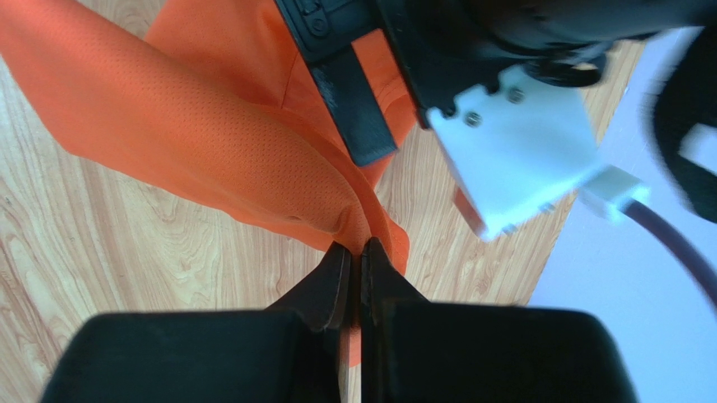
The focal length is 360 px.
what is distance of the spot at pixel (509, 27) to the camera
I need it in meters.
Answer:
roughly 0.090 meters
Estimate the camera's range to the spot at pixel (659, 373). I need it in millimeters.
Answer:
roughly 475 millimeters
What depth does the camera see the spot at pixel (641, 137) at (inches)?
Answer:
roughly 17.9 inches
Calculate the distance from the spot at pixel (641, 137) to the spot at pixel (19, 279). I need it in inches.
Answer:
roughly 25.4 inches
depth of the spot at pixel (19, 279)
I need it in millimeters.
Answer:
roughly 247 millimeters
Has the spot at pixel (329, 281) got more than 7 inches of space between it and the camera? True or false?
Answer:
false
